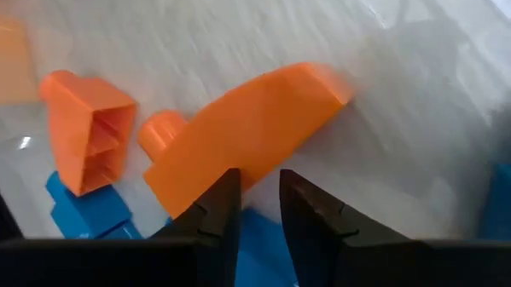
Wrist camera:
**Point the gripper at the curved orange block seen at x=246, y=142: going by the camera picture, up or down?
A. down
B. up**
B

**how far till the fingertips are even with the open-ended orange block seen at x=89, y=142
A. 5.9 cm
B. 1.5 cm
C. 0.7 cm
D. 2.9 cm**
A

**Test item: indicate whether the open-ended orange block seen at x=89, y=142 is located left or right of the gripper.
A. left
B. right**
A

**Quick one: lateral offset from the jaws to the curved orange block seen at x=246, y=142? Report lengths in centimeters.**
Left by 0.7 cm.

